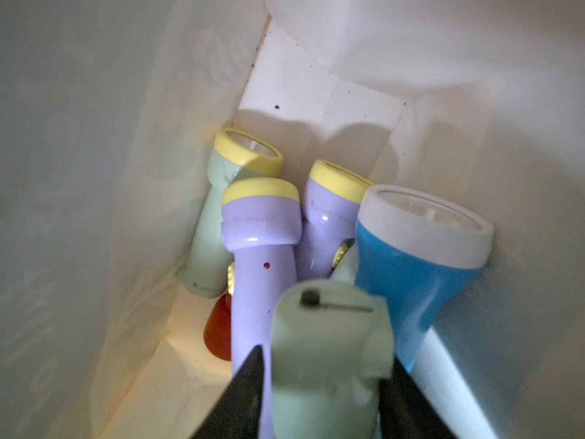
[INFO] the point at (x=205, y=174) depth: 18 centimeters
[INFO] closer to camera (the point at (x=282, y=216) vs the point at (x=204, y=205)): the point at (x=282, y=216)
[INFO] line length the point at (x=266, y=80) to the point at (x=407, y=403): 19 centimeters
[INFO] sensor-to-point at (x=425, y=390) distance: 11 centimeters
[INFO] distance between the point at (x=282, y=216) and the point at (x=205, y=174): 8 centimeters
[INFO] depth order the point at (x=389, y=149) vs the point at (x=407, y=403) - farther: the point at (x=389, y=149)
